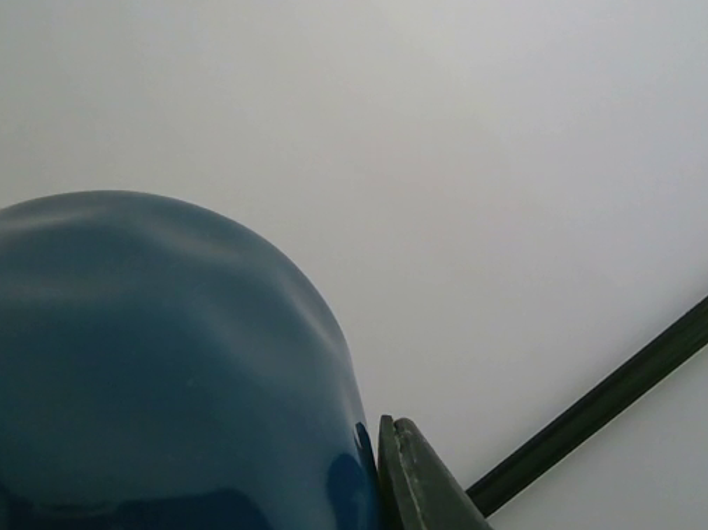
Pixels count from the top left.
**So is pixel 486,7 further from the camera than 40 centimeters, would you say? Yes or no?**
yes

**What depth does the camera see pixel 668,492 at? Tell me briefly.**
About 56.4 centimeters.

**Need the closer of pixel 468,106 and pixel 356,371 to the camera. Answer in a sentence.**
Pixel 468,106 is nearer the lens.

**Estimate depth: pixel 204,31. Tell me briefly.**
48.1 centimeters, roughly.

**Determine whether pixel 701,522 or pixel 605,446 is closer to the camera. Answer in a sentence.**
Pixel 701,522 is nearer the lens.

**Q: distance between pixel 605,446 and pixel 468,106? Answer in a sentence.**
I get 42.8 centimeters.

